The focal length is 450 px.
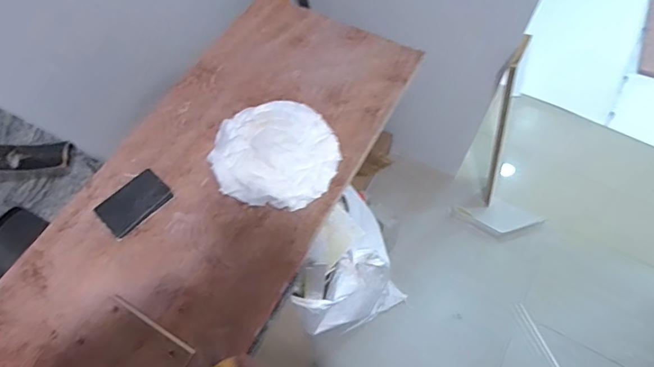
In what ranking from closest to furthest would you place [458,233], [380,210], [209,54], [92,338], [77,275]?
[92,338]
[77,275]
[209,54]
[380,210]
[458,233]

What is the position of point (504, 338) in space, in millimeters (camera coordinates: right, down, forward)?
(532, 466, 1338)

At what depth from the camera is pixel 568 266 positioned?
144.6 cm

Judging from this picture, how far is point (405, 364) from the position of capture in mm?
1364

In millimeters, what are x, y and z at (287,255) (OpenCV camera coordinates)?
(-52, 93, 581)

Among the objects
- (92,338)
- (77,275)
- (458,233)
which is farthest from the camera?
(458,233)

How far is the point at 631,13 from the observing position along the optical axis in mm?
1949

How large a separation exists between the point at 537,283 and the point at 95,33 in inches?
55.74

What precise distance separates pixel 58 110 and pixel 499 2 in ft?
3.84

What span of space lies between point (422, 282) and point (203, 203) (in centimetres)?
102.5

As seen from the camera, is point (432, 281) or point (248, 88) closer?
point (248, 88)

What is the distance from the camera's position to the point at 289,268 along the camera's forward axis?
57.6 centimetres

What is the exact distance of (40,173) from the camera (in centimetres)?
66.4

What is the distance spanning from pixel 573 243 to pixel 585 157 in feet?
2.10

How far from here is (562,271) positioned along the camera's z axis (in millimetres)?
1447

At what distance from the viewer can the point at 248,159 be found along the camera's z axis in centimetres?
64.3

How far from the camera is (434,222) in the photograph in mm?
1528

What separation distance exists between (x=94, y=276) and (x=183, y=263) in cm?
11.3

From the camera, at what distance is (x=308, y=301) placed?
778 mm

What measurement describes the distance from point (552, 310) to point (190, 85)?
130.8 centimetres

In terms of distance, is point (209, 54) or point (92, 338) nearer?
point (92, 338)

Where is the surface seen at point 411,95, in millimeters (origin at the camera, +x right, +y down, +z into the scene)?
(286, -299, 1508)

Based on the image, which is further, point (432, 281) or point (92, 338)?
point (432, 281)
